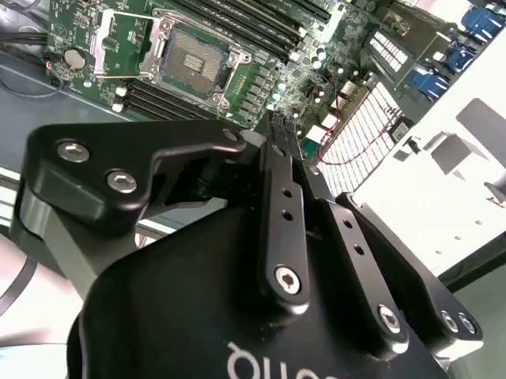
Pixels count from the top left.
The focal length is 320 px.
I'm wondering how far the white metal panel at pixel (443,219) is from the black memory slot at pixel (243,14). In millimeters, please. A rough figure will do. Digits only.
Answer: 406
